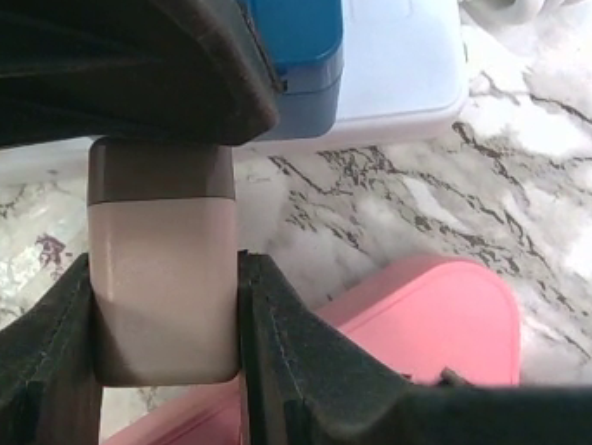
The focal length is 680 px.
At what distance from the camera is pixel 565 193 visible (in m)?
0.190

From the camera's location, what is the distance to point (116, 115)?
9.9 centimetres

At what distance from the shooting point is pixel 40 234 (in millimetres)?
197

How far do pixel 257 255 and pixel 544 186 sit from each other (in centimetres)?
8.9

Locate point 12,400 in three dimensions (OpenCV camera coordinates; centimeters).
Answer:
(-3.1, 1.9, 7.2)

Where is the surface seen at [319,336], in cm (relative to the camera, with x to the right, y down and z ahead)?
(0.3, 1.6, 9.9)

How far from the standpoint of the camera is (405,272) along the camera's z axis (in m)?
0.164

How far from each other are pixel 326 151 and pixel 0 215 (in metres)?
0.100

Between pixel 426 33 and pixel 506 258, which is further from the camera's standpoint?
pixel 506 258

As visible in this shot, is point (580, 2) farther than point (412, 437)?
Yes

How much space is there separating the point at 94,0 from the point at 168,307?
0.062 metres

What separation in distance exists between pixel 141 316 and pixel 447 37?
0.322 feet

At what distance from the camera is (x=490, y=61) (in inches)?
7.60

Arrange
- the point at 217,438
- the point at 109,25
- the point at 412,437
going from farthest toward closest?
the point at 217,438, the point at 109,25, the point at 412,437

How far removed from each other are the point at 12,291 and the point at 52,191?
1.27 inches

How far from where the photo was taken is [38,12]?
0.226 feet

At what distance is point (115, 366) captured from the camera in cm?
11.6

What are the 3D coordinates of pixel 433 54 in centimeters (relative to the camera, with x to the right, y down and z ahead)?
(3.2, -4.0, 16.2)

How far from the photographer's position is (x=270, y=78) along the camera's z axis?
10.5cm

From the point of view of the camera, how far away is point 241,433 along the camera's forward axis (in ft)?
0.477

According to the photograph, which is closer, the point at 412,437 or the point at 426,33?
the point at 412,437

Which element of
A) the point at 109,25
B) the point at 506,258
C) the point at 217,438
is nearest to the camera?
the point at 109,25
